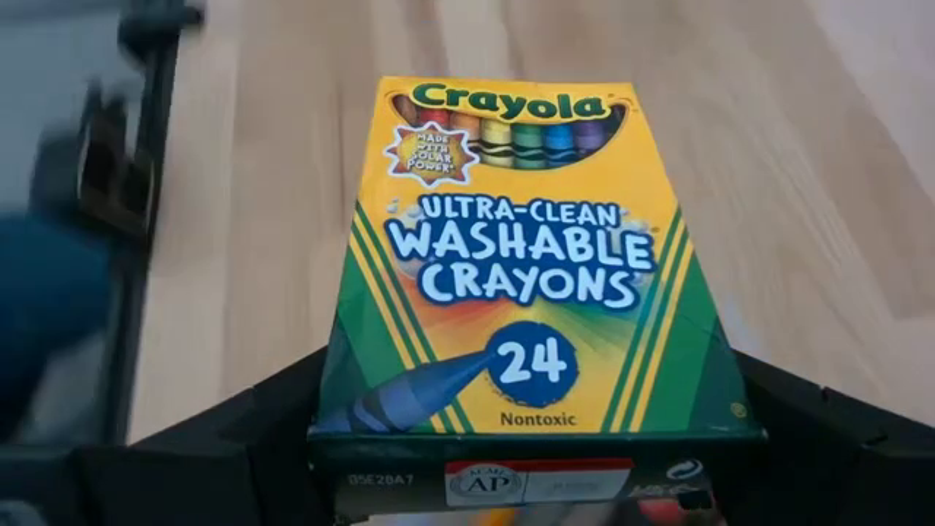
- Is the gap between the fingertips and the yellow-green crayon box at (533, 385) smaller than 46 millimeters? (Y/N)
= Y.
